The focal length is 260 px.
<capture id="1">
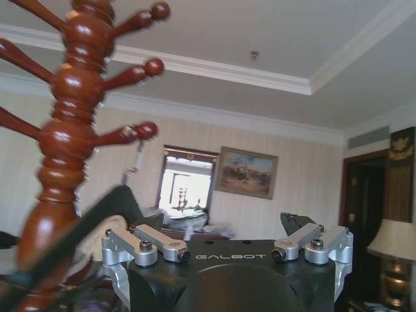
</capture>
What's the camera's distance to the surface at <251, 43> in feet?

7.2 ft

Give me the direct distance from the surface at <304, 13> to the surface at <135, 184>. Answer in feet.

8.8 ft

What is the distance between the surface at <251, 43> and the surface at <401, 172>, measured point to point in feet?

6.5 ft

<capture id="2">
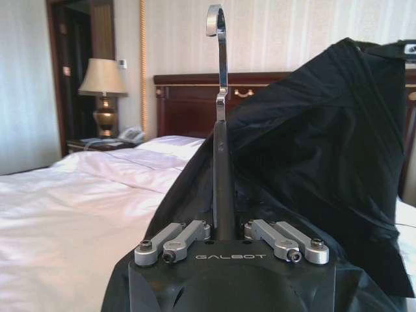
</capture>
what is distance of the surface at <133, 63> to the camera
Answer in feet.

8.1 ft

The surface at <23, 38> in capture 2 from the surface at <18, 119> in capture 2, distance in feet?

3.0 ft

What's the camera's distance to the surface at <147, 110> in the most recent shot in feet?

8.2 ft

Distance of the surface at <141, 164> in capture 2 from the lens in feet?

4.5 ft

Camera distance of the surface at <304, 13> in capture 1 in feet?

5.8 ft

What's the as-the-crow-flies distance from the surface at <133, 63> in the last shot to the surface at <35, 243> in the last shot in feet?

7.0 ft

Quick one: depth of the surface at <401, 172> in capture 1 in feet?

8.5 ft

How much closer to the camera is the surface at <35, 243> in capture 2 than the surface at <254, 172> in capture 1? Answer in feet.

9.4 ft

